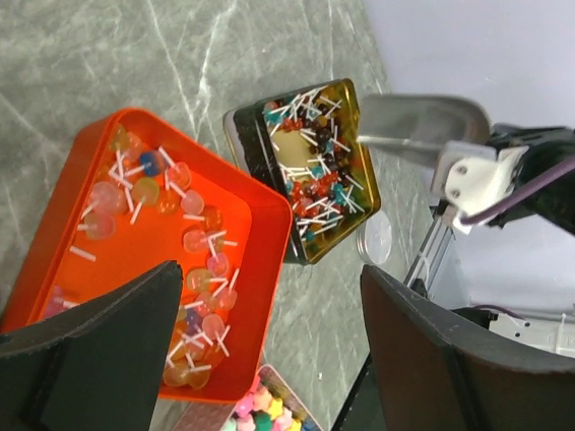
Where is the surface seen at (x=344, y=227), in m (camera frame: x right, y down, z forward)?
(0.069, 0.014, 0.478)

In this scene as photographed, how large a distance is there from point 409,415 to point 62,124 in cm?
29.1

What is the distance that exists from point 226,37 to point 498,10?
0.417m

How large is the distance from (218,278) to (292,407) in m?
0.168

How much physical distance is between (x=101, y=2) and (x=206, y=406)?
339mm

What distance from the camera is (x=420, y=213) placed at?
0.738 meters

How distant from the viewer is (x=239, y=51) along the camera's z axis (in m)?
0.414

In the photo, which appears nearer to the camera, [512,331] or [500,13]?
[512,331]

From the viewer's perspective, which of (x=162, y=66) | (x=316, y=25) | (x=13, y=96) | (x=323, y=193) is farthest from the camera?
(x=316, y=25)

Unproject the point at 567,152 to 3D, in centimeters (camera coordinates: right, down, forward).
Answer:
(22.4, -5.0, 31.7)

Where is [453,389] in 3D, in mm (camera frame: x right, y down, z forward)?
(29, 30, 68)

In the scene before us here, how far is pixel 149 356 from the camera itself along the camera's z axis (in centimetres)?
11.4

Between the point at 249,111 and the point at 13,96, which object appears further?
the point at 249,111

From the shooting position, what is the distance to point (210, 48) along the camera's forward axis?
1.266 ft

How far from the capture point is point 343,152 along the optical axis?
51.6cm

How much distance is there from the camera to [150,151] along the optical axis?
1.058 feet

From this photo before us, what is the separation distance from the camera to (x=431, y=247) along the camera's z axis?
767 mm

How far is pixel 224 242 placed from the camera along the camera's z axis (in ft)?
1.242

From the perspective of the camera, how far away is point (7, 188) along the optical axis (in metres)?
0.256

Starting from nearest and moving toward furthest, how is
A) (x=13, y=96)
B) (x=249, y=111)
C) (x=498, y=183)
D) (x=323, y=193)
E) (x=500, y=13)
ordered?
(x=13, y=96), (x=498, y=183), (x=249, y=111), (x=323, y=193), (x=500, y=13)

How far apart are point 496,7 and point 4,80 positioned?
24.08 inches

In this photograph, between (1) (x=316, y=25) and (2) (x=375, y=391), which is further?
(2) (x=375, y=391)

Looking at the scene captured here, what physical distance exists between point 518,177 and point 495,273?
0.623m
